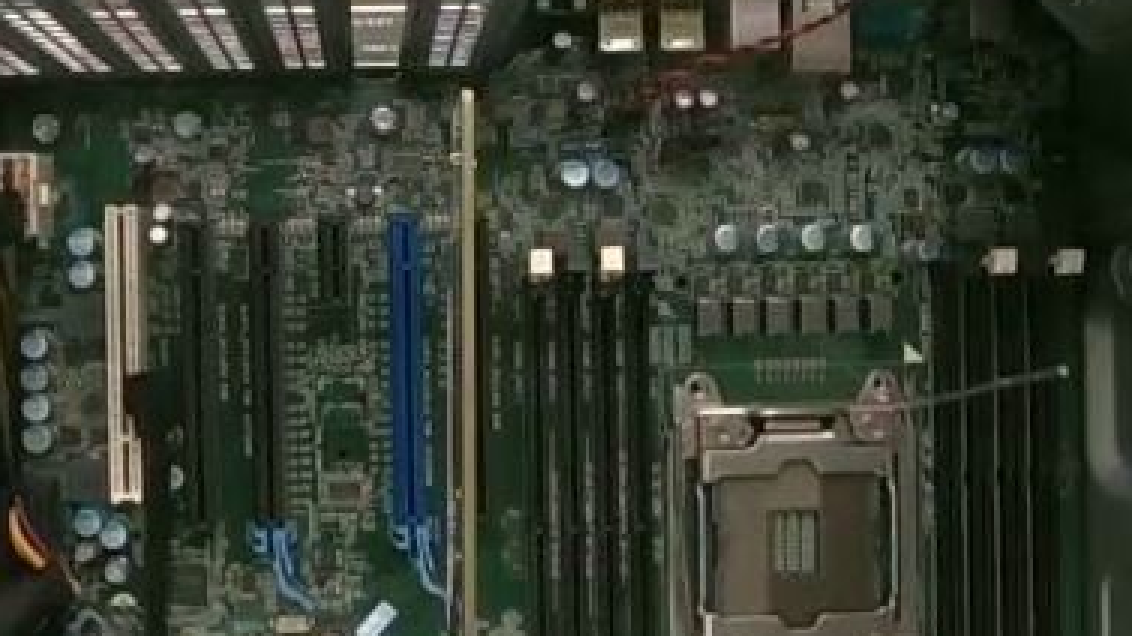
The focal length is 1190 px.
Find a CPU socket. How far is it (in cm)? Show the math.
Location: (794, 502)
Edge pixels: (667, 545), (916, 539)
Size in pixels = sqrt((916 - 667)**2 + (545 - 539)**2) = 249 px
Real size ~ 7.7 cm
Depth = focal length * real size / size in pixels = 1190 * 7.7 / 249 = 36.8 cm
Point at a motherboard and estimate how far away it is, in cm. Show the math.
Location: (734, 316)
Edge pixels: (27, 456), (1072, 428)
Size in pixels = sqrt((1072 - 27)**2 + (456 - 428)**2) = 1045 px
Real size ~ 31.7 cm
Depth = focal length * real size / size in pixels = 1190 * 31.7 / 1045 = 36.1 cm
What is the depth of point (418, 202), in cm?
35.5
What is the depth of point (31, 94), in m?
0.351
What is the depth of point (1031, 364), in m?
0.358
